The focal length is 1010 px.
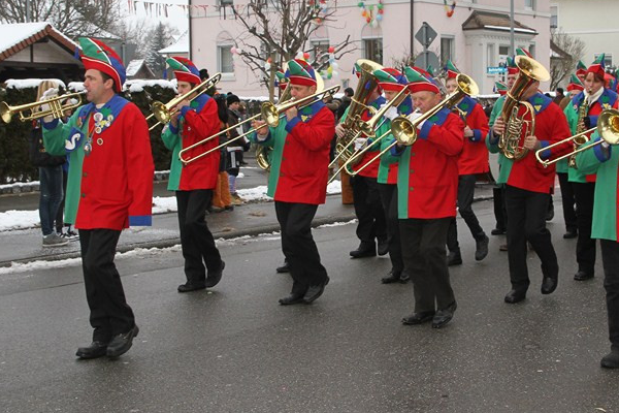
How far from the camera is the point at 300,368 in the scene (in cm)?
636

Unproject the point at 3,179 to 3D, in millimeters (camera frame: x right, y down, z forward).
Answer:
(-4934, -454, 16753)

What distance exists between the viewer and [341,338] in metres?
7.14

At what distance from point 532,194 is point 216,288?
114 inches

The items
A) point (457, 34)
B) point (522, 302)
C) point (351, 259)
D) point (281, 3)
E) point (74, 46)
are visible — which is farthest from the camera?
point (457, 34)

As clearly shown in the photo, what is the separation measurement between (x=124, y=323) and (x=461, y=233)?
6.76 m

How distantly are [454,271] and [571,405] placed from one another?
4528 mm

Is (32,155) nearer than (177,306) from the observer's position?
No

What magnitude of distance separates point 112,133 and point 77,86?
1103cm

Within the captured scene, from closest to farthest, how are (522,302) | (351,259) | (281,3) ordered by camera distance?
1. (522,302)
2. (351,259)
3. (281,3)

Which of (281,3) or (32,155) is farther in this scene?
(281,3)

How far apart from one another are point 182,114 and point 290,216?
52.9 inches

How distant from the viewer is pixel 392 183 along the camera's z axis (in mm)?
9247

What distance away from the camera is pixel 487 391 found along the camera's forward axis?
578 cm

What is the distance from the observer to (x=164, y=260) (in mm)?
10728

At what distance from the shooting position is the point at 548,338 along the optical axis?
7019mm

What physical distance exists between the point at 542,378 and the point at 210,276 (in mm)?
3798

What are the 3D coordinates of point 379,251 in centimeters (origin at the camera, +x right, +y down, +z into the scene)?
(76, 48, 1098)

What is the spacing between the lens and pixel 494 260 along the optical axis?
10.6m

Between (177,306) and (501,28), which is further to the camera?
(501,28)

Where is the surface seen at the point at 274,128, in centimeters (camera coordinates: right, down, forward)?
(-28, -65, 840)

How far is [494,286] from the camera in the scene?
904cm

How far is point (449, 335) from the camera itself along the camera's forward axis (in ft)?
23.5
